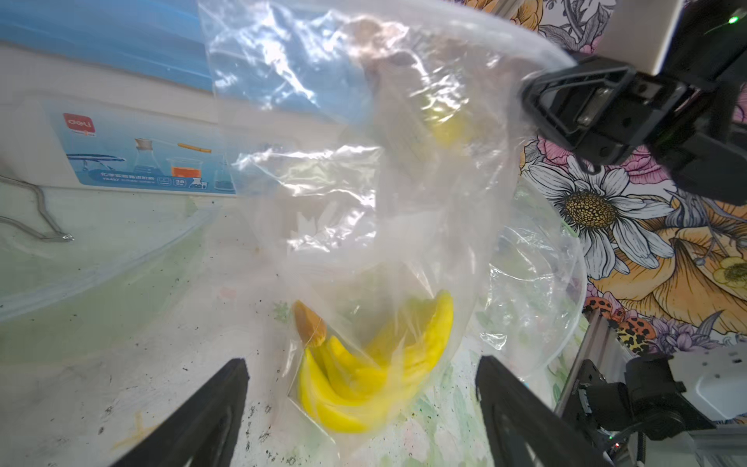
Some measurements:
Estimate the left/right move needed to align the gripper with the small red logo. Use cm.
22.3 centimeters to the left, approximately.
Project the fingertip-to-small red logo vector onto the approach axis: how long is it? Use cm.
Roughly 15.3 centimeters ahead of the tips.
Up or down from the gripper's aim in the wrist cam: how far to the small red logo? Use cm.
Around 6.2 centimeters up, I think.
